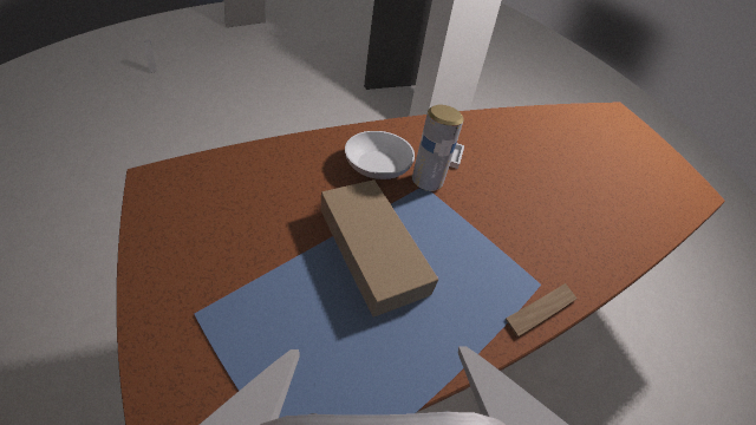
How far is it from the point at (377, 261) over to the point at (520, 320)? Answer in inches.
7.9in
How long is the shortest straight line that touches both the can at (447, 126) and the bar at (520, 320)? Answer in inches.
9.1in
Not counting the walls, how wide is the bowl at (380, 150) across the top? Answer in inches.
4.3in
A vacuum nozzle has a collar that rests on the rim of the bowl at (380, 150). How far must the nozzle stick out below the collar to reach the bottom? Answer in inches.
1.1in
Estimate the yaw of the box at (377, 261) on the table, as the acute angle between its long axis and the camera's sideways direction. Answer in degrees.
65 degrees
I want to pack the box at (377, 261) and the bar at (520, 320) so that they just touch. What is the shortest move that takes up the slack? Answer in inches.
4.0in
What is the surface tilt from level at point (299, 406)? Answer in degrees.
0 degrees
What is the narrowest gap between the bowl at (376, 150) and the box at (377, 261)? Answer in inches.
1.0in
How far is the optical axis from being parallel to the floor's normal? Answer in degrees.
44 degrees
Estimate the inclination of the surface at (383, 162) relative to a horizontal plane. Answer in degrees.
0 degrees
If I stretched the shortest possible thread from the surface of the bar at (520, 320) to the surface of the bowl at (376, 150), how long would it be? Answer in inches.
10.6in
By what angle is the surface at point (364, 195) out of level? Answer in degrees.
0 degrees
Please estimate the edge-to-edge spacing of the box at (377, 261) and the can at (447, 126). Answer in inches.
3.1in
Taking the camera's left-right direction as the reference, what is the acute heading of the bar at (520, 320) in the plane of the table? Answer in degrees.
26 degrees
